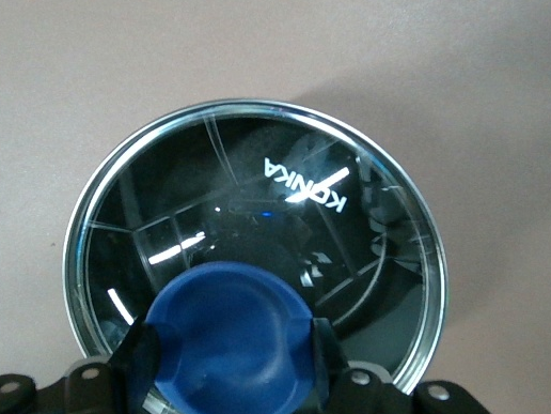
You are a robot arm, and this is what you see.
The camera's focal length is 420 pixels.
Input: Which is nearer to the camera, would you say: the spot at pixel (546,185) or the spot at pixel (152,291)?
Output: the spot at pixel (152,291)
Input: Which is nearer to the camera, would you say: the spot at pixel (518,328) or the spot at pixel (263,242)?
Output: the spot at pixel (263,242)
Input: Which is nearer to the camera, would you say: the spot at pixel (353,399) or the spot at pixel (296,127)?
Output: the spot at pixel (353,399)
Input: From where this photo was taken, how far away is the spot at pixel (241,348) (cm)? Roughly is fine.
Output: 14 cm
